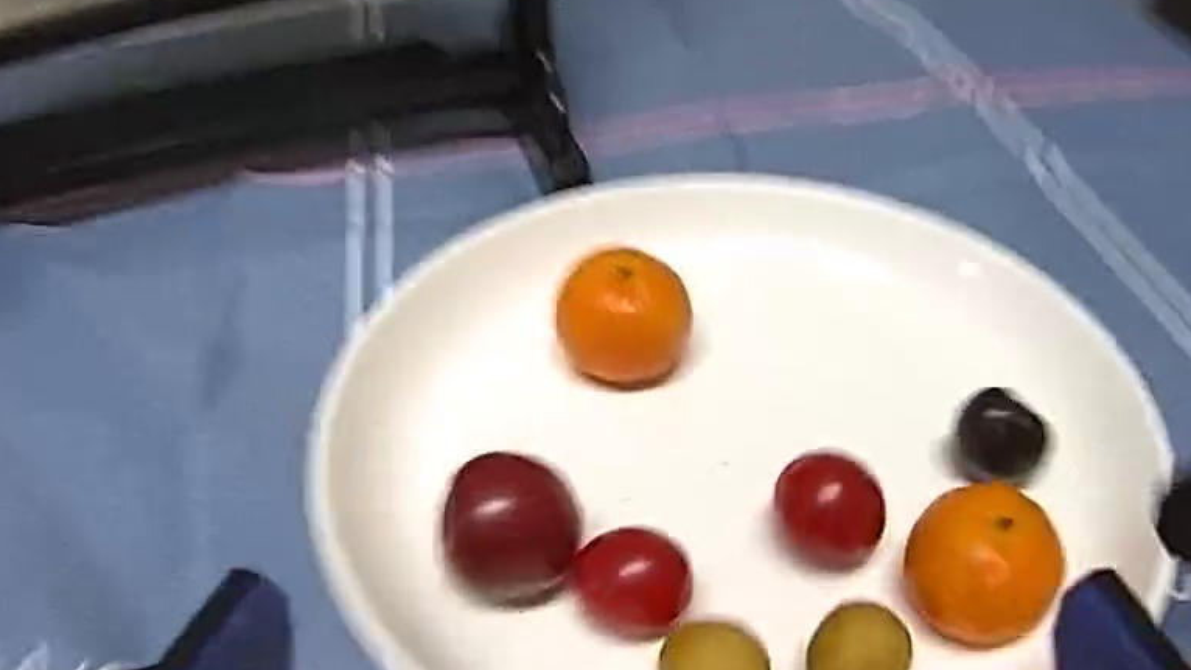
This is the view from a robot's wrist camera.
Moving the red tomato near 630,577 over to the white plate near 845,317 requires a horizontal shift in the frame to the right.
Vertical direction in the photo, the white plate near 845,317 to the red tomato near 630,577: down.
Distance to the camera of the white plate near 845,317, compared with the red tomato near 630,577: farther.
